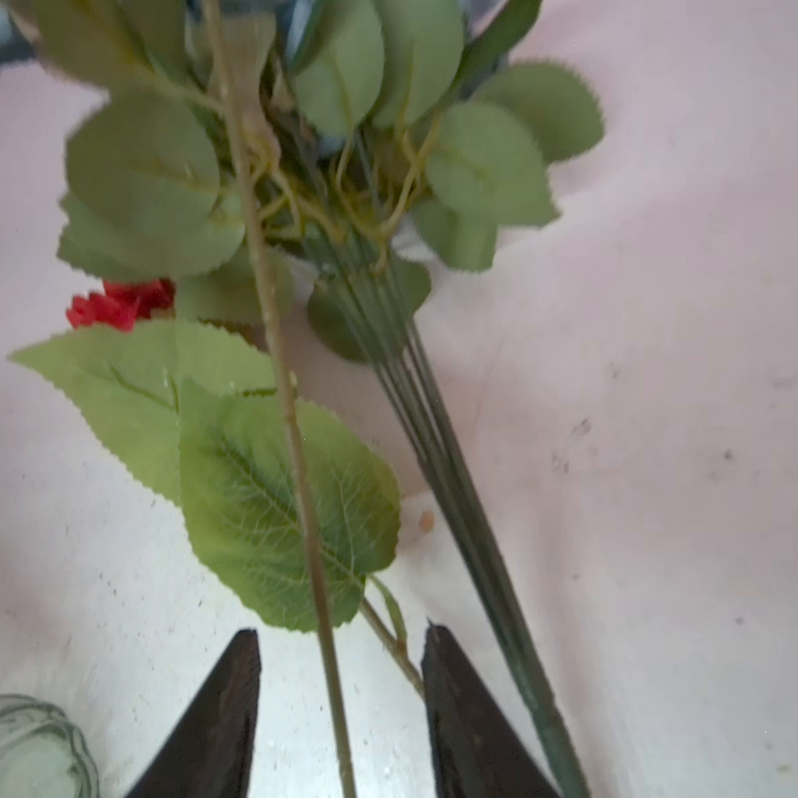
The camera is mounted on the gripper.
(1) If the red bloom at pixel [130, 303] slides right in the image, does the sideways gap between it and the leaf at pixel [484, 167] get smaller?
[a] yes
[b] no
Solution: a
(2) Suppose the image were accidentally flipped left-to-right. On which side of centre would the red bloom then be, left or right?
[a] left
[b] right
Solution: b
